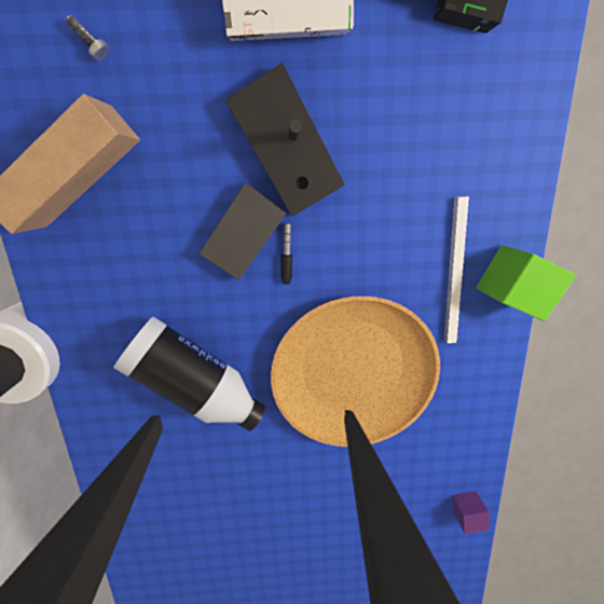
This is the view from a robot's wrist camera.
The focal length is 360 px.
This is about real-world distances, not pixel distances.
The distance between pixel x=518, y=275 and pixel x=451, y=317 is 76 millimeters.
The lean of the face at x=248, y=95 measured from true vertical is 90°.
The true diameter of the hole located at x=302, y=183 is 11 millimeters.
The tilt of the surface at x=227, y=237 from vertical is 90°.
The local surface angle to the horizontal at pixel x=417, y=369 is 25°.
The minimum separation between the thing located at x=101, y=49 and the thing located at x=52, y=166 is 31 millimeters.
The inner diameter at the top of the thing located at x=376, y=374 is 169 millimeters.
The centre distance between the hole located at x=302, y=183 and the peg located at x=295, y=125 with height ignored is 38 millimeters.
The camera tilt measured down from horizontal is 71°.
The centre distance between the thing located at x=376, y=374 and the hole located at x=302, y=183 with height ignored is 200 millimeters.
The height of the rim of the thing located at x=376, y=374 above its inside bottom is 18 millimeters.
